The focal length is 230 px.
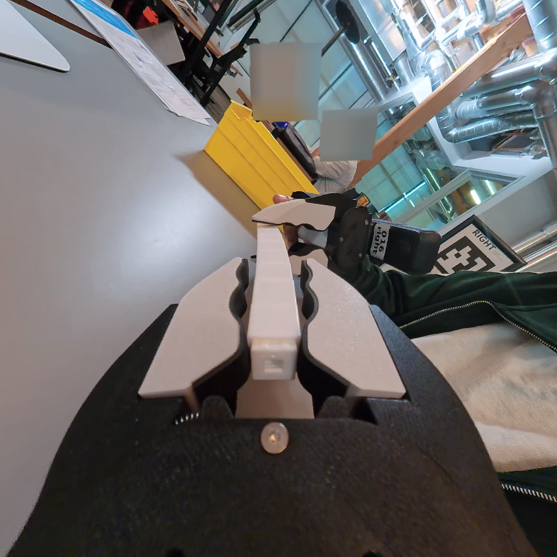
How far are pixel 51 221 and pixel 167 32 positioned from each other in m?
3.421

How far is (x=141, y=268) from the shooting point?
0.192 metres

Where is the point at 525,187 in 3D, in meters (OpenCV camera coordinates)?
(2.634, -0.970, 2.501)

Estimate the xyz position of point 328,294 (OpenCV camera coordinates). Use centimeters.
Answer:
(2.1, 0.7, 9.8)

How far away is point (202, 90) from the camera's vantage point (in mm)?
3963

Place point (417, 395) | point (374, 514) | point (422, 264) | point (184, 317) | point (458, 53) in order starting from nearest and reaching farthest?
1. point (374, 514)
2. point (417, 395)
3. point (184, 317)
4. point (422, 264)
5. point (458, 53)

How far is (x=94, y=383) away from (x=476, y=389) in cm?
41.3

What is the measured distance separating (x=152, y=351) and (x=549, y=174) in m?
3.842

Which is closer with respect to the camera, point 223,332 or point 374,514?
point 374,514

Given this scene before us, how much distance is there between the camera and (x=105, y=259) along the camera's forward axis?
0.173 metres

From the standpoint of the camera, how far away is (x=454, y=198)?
4.075 metres

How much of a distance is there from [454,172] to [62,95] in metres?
5.497

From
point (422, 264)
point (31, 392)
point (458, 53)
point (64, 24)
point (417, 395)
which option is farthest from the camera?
point (458, 53)

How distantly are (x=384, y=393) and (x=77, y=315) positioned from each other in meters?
0.166

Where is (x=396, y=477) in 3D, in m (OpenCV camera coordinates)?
(0.022, 0.038, 0.044)

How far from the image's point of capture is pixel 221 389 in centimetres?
6.9

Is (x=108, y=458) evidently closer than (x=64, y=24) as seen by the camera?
Yes

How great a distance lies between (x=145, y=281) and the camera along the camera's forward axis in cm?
18.8

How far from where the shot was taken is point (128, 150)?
0.274 m

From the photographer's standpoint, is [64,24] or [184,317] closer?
[184,317]

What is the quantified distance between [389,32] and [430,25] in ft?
2.607

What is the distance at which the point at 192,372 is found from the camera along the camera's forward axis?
0.221 feet

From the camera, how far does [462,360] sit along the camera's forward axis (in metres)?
0.345
